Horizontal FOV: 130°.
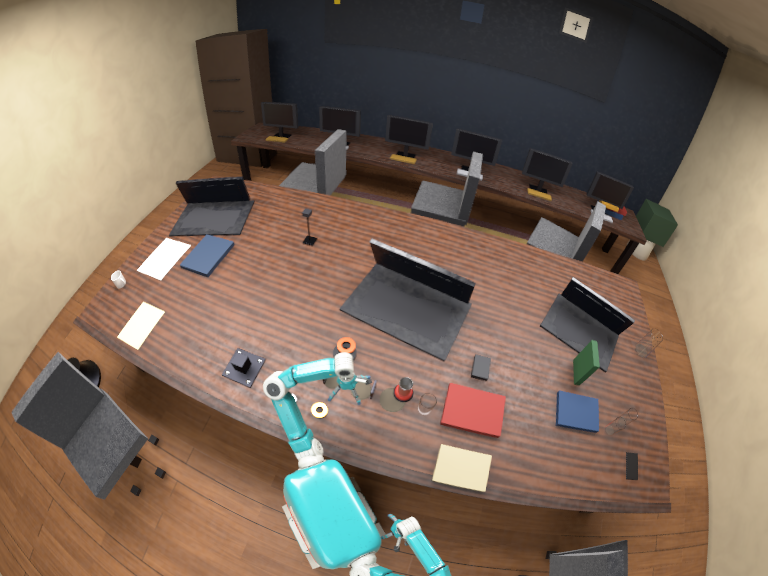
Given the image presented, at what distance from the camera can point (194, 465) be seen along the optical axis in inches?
73.62

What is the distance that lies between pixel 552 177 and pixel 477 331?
2126 mm

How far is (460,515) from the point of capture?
182.1 cm

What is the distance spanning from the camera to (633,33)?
2.450 meters

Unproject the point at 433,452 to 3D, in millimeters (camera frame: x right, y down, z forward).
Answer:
(226, 751, 1415)

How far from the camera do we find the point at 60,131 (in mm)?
1958

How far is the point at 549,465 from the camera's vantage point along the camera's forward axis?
1.367 metres

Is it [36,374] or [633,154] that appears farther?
[633,154]

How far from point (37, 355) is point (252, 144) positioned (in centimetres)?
340.5

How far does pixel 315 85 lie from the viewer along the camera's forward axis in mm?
4302

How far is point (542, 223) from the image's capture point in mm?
3005

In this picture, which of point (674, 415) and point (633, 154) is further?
point (633, 154)

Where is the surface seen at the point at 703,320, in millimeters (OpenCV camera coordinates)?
(3558, 362, 2580)

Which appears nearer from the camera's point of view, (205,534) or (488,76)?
(205,534)

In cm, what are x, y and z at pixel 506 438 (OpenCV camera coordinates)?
(59.5, 73.1, 146.6)

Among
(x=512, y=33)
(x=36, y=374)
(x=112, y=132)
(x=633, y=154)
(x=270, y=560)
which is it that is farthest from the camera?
(x=633, y=154)

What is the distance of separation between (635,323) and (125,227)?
5.242 meters

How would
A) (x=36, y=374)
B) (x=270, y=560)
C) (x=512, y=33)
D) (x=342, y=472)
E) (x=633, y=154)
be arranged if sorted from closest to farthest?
(x=342, y=472) → (x=270, y=560) → (x=36, y=374) → (x=512, y=33) → (x=633, y=154)

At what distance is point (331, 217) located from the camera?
246.1 cm

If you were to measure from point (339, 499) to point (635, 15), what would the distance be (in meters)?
5.221

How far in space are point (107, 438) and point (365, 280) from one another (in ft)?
6.253

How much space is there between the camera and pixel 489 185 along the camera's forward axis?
10.344 ft

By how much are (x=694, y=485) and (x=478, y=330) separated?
274.7cm
